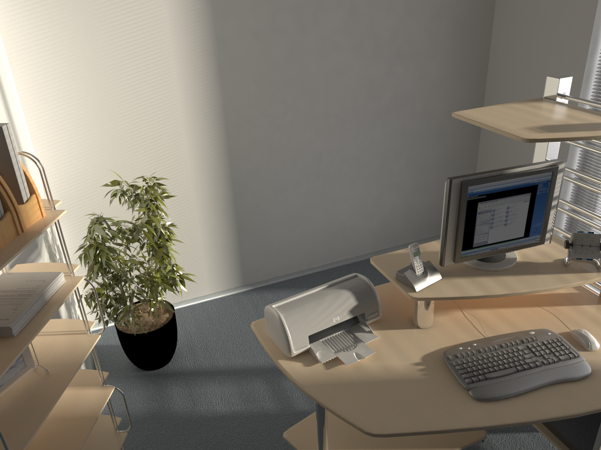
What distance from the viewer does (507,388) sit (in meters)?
1.73

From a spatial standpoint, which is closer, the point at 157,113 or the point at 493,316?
the point at 493,316

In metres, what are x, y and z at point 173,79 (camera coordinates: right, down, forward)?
(-0.71, -0.82, 2.92)

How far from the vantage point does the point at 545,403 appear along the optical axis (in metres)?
1.68

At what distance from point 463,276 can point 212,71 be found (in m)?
1.82

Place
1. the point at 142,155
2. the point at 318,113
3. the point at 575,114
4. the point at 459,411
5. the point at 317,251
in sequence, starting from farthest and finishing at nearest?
the point at 317,251
the point at 318,113
the point at 142,155
the point at 575,114
the point at 459,411

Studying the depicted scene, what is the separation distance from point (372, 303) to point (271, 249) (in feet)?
5.43

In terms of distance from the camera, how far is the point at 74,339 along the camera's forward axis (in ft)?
6.08

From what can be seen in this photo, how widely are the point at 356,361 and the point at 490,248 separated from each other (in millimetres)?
721

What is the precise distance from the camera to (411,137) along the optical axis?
370 cm

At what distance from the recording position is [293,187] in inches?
138

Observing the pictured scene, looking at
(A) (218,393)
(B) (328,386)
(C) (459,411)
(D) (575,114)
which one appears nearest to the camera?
(C) (459,411)

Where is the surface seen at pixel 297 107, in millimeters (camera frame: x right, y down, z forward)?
(-17, -740, 3274)

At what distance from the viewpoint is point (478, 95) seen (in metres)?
3.77

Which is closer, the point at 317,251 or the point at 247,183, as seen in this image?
the point at 247,183

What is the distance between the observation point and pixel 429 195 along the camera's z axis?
3.98m

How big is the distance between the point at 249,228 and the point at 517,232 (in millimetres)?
1854

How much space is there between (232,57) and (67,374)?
78.1 inches

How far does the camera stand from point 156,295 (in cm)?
273

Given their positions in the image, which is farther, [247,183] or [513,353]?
[247,183]

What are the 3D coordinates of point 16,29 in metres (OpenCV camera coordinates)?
(-1.39, -0.96, 2.54)

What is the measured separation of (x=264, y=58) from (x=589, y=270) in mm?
2051

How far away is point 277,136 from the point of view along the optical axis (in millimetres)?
3301
